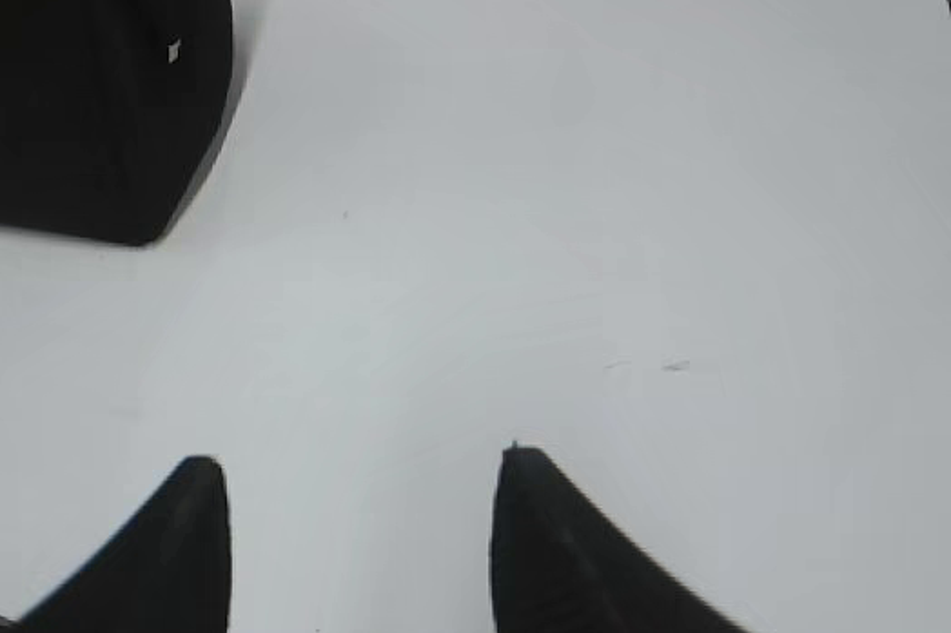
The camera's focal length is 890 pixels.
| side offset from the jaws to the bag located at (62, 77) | Left by 12 cm |
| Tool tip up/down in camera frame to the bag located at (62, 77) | Up |
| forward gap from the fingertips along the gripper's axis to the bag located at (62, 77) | 27 cm |
